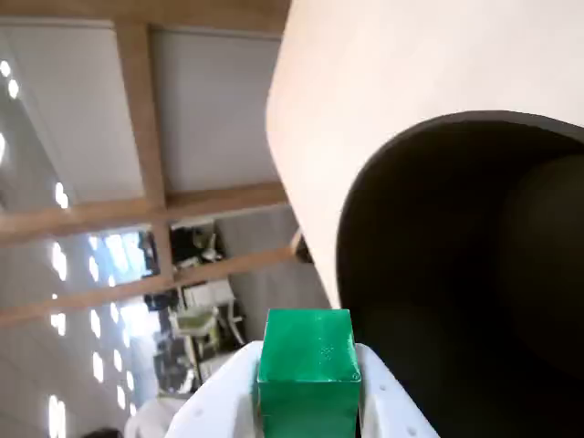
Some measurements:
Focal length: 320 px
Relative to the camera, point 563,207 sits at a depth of 143mm.
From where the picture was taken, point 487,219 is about 166mm away.
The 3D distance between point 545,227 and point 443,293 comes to 56mm.
